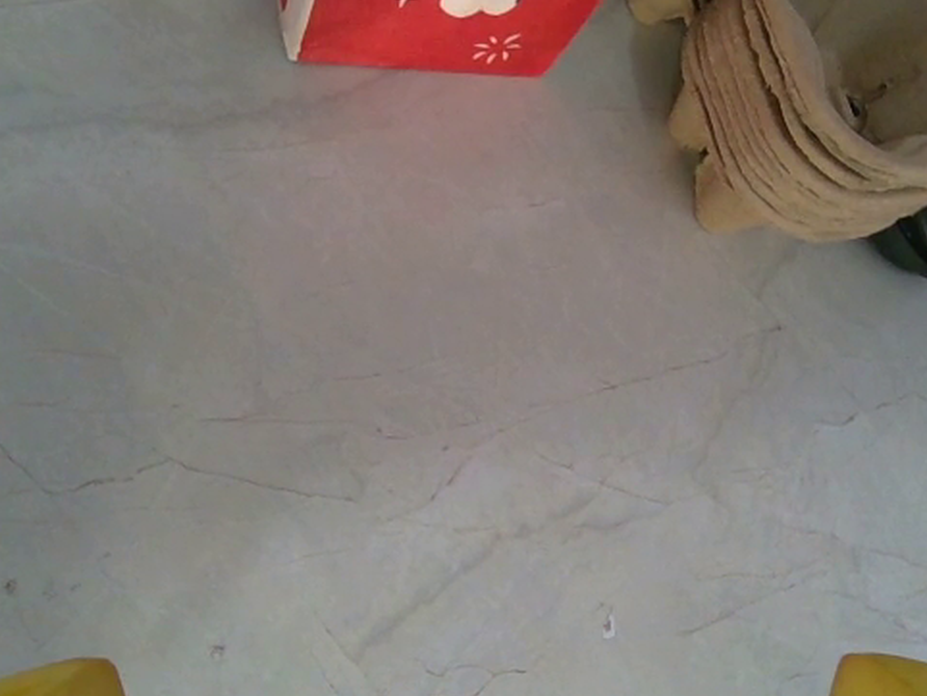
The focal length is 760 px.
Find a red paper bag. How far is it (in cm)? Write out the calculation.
Location: (444, 8)
Endpoints: (282, 10), (592, 10)
Size in pixels = 592 - 282 = 310 px
Actual size ~ 11.5 cm
Depth = focal length * actual size / size in pixels = 760 * 11.5 / 310 = 28.2 cm
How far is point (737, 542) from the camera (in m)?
0.31
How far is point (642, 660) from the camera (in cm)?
28.0
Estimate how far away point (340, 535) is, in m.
0.25
